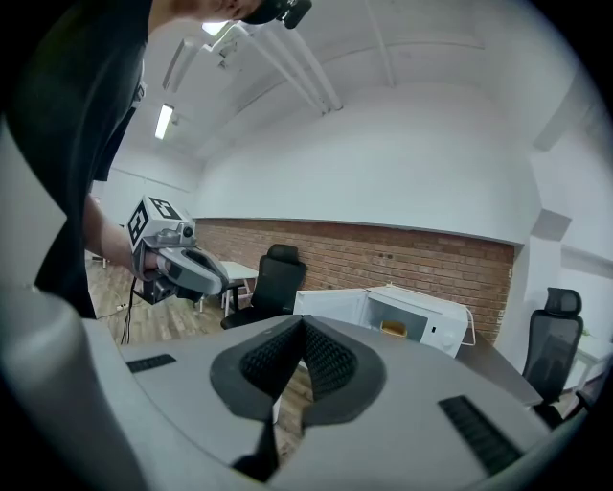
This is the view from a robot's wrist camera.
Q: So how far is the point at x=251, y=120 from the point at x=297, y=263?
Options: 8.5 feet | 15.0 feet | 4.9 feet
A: 8.5 feet
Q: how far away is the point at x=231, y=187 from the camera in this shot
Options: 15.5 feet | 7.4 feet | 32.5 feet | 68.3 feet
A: 7.4 feet
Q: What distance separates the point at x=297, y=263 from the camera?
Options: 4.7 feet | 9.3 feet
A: 4.7 feet
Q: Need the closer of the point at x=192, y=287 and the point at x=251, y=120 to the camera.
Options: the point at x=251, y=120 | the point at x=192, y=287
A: the point at x=192, y=287
